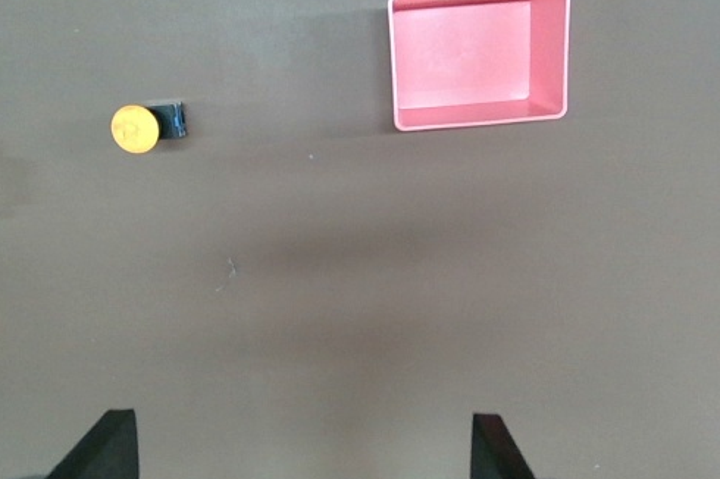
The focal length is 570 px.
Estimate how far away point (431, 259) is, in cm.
58.3
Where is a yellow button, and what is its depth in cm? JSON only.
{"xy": [135, 130], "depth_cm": 45.5}
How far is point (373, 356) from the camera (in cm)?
61.4
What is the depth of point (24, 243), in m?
0.563
